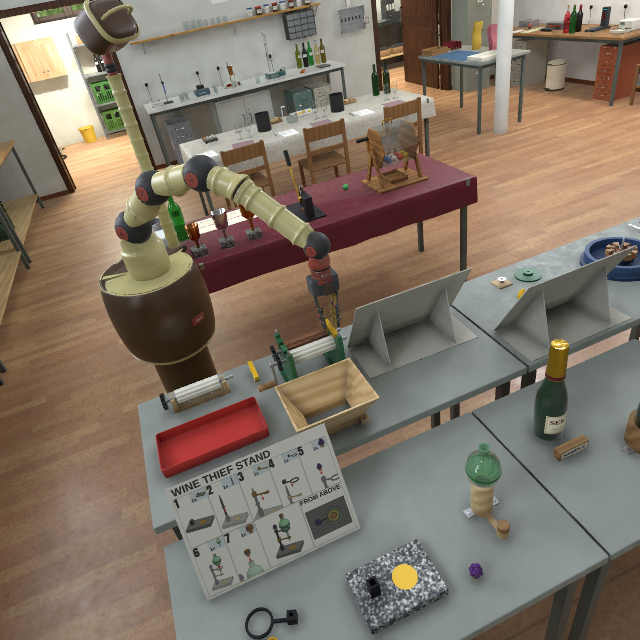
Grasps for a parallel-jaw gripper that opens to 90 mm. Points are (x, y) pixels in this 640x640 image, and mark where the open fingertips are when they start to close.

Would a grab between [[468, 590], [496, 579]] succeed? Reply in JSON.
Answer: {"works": false, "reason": "misses"}

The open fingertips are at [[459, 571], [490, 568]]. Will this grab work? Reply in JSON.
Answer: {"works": true}

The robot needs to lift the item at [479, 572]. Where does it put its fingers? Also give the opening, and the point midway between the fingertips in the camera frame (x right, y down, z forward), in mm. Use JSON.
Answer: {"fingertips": [[465, 571], [487, 575]], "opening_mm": 50, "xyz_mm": [365, 593, 1160]}

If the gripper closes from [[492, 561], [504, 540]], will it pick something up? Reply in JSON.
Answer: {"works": false, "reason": "finger_hits_object"}

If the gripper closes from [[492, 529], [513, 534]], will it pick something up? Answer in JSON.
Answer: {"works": true}

